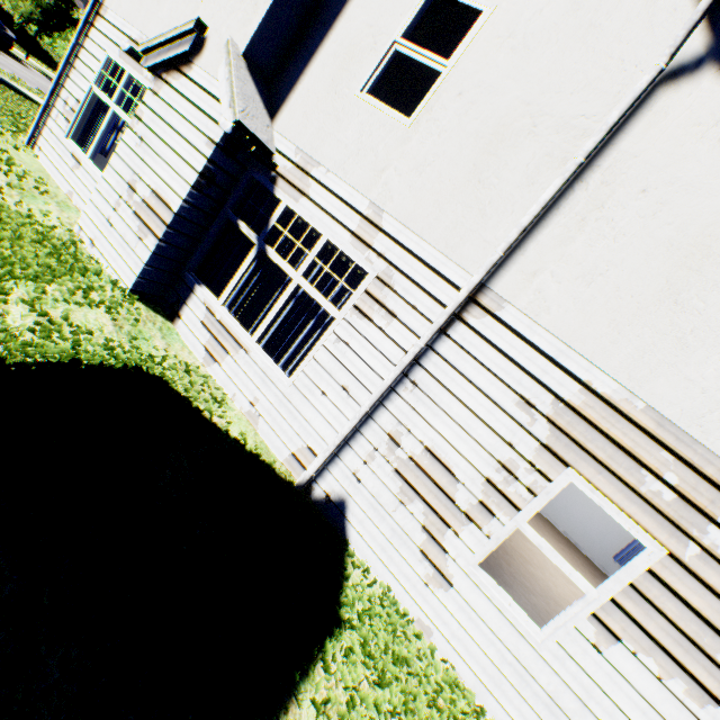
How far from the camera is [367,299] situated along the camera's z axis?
4.67 meters

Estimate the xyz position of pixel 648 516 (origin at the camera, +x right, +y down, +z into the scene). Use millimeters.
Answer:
(2712, 1475, 3383)

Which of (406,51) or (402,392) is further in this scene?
(406,51)

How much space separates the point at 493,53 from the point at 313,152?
2.50 metres

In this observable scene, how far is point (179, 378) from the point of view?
194 inches

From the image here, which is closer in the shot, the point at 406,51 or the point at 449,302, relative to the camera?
the point at 449,302

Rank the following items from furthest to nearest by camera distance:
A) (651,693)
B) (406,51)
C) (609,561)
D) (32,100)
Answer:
1. (32,100)
2. (609,561)
3. (406,51)
4. (651,693)

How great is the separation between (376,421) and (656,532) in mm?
2933

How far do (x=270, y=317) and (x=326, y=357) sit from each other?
115cm

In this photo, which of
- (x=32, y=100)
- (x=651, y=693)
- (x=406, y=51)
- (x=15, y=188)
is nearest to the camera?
(x=651, y=693)

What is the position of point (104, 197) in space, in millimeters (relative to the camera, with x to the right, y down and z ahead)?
(-4313, -2739, 6066)

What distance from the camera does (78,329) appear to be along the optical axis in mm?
4188

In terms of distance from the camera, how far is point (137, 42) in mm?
6930

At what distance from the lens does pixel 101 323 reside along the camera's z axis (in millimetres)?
4648

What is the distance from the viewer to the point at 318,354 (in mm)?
4910

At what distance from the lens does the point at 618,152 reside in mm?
3658

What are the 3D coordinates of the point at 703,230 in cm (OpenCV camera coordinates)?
(320, -121, 335)

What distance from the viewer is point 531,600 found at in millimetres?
6699

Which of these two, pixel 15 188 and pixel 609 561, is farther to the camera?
pixel 609 561

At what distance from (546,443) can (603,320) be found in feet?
4.53

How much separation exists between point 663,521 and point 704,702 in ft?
5.00

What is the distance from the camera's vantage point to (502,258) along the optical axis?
4.04 m

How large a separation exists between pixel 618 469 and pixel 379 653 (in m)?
2.92
